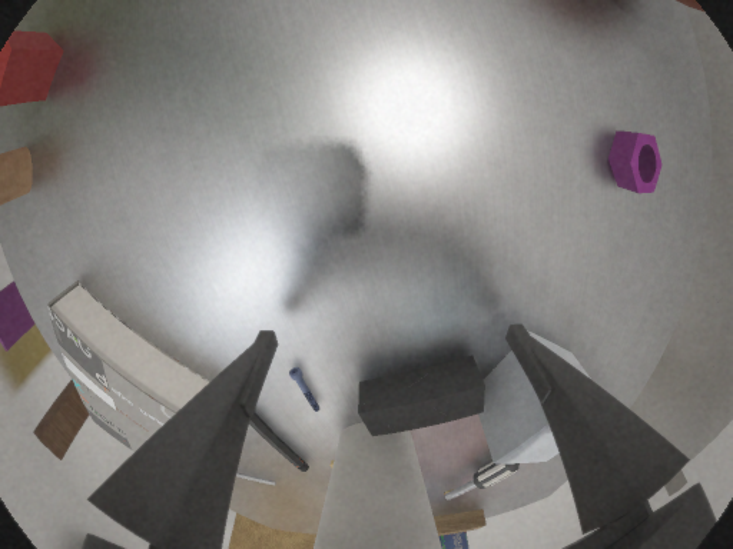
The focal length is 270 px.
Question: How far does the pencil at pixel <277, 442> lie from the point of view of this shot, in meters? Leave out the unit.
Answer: 0.149

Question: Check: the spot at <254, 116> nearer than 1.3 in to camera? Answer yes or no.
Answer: No.

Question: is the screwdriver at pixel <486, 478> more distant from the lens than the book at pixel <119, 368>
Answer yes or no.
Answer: Yes.

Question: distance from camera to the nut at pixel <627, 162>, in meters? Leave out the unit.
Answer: 0.062

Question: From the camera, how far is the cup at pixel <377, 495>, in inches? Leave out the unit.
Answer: 3.8

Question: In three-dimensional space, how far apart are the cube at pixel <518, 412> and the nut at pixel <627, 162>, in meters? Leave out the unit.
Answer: 0.115

